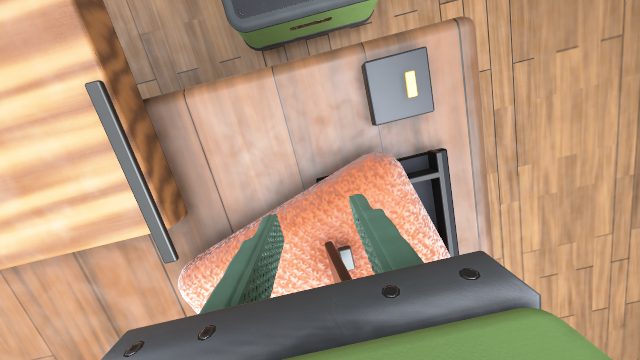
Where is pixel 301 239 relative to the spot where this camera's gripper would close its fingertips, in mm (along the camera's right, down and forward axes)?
(-19, 41, 102)

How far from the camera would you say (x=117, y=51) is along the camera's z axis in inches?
11.19

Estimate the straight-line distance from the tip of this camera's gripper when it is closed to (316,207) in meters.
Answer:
0.098

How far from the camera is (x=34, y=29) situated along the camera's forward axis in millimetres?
245

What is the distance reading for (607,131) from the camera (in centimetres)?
106.8

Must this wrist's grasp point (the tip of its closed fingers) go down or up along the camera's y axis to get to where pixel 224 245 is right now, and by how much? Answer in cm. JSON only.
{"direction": "down", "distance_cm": 5.4}

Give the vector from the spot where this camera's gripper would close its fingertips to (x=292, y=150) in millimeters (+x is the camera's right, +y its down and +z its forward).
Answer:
(-35, -70, 147)

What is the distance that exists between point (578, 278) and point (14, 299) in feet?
6.697

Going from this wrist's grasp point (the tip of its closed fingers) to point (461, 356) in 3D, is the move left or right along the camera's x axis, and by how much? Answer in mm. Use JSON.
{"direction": "right", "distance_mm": 28}

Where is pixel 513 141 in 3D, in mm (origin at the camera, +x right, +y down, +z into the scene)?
(863, -172, 1070)

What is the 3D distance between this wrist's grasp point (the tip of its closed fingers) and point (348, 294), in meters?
0.118

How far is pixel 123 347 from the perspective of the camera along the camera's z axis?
2.63 inches

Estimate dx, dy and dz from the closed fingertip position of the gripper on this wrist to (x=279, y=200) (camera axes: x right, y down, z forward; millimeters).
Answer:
(-56, 0, 164)

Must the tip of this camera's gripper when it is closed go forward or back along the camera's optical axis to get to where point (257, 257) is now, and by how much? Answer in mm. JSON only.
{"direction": "back", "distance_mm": 61}

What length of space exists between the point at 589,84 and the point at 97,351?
178.0 cm

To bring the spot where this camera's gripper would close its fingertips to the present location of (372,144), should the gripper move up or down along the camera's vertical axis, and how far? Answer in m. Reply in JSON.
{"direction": "up", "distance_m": 0.079}

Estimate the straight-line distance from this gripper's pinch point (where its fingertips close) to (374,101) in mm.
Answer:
186

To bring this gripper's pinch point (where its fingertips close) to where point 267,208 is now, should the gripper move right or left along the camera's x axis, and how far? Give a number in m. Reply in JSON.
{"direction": "left", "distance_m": 0.074}

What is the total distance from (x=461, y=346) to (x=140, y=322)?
511 millimetres

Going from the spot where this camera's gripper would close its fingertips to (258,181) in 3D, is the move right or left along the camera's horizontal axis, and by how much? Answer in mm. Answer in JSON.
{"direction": "left", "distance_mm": 84}
